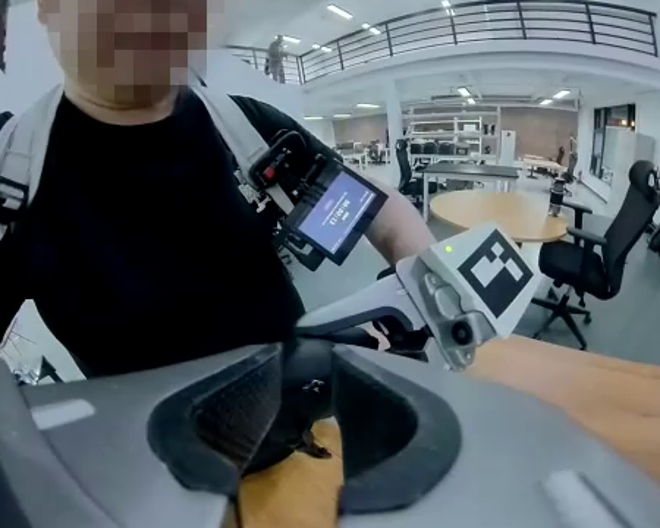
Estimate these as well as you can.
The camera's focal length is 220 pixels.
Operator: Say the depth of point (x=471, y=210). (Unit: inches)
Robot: The z-distance from the camera to point (x=471, y=210) is 51.2 in.
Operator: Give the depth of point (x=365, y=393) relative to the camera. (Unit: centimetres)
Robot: Along the camera's viewing axis, point (x=365, y=393) is 7.9 cm out.
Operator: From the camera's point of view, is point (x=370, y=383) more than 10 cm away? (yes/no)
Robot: No.
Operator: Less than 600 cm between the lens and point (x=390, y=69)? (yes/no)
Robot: Yes.
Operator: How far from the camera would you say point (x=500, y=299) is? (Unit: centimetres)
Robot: The camera sees point (x=500, y=299) at a depth of 13.8 cm.
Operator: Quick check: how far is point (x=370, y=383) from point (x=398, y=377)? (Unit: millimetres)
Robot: The distance of point (x=370, y=383) from point (x=398, y=377) is about 11 mm.
